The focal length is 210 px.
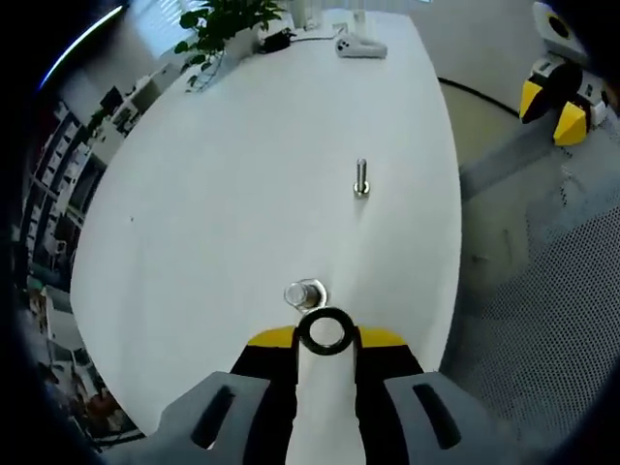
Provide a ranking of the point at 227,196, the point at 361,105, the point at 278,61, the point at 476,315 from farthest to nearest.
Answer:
the point at 278,61
the point at 361,105
the point at 227,196
the point at 476,315

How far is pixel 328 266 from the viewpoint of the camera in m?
0.224

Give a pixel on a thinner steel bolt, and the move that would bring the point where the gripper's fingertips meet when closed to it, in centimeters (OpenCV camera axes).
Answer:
(360,178), offset (4.2, -11.2, 8.8)

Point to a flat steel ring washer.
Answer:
(326, 330)

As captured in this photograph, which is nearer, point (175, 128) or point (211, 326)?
point (211, 326)

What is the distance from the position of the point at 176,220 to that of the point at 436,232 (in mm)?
385

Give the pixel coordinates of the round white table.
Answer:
(214, 194)

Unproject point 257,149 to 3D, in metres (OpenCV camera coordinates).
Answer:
(-0.107, -0.139, 0.299)

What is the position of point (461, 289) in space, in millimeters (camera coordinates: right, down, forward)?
(163, 63, 197)

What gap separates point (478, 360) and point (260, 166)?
38.3cm

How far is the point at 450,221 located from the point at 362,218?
11.4 cm

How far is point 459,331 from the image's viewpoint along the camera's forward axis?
7.17 inches

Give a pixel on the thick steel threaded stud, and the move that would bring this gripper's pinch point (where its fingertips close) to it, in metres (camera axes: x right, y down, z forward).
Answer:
(305,295), offset (-0.011, -0.005, 0.026)

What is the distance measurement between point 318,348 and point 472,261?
0.207 meters

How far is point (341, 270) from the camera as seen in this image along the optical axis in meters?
0.220

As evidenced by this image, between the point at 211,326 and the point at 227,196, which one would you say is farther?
the point at 227,196

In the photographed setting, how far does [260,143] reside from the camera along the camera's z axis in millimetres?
303

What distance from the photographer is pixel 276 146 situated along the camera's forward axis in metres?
0.294

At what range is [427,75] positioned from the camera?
0.335 m

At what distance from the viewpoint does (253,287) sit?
0.744ft

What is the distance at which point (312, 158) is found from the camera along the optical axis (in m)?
0.276
